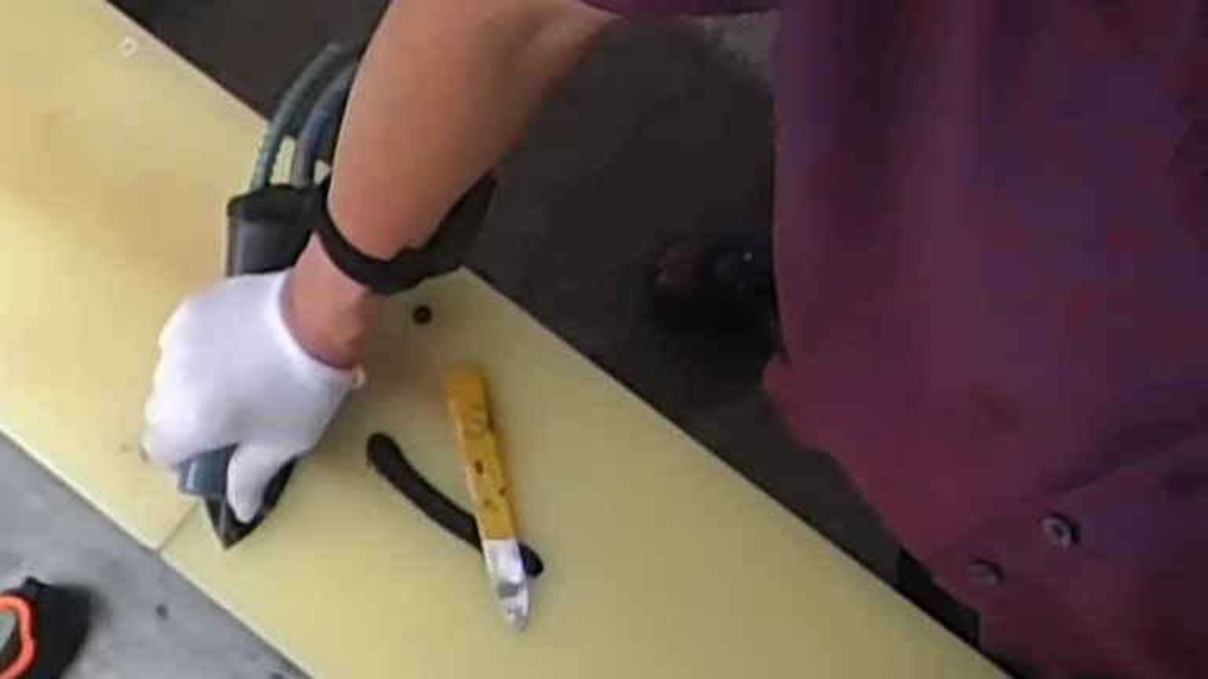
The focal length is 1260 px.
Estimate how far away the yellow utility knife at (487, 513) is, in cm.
80.2
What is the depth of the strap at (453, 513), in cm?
80.5
